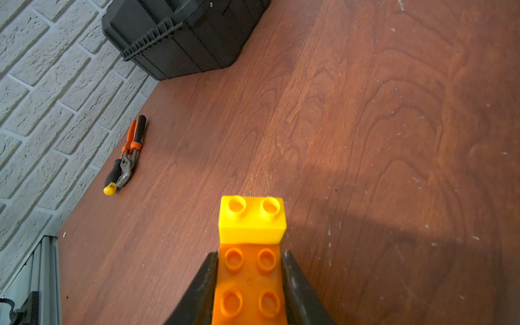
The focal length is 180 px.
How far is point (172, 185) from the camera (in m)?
0.272
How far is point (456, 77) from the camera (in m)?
0.133
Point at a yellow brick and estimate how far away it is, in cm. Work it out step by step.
Location: (252, 219)
Endpoints: (219, 219), (285, 219)
Span in the image = 285 - 219 = 66 px
Actual span ≈ 3.1 cm
Depth = focal length * actual span / span in the image = 180 * 3.1 / 66 = 8.5 cm
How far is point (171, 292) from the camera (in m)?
0.184
